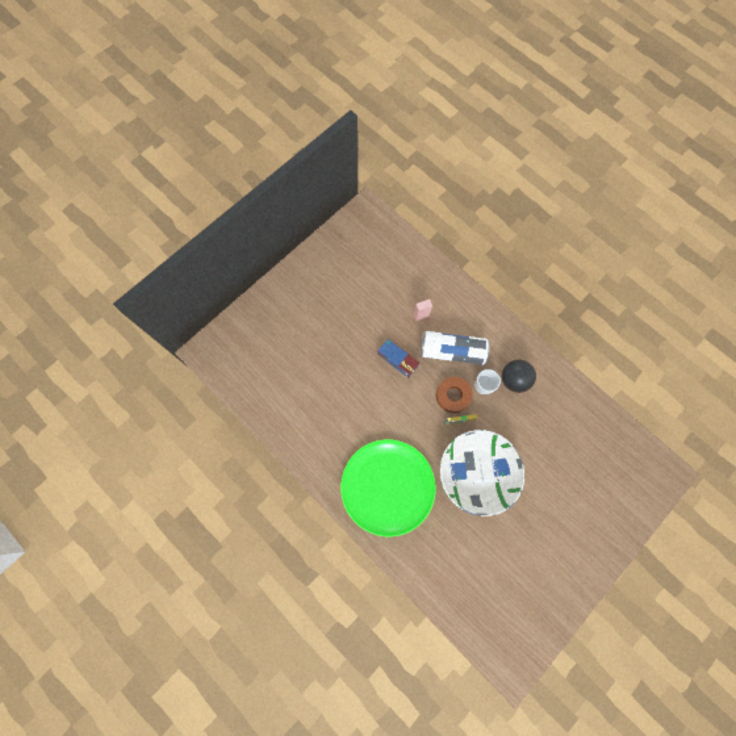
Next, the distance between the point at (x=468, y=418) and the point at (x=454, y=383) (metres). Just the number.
0.08
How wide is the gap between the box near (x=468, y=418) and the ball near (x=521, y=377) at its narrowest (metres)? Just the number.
0.09
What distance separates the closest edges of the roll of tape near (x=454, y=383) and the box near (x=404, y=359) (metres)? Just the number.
0.06
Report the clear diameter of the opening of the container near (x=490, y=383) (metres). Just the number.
0.04
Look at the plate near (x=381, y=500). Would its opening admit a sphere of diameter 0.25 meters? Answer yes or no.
No.
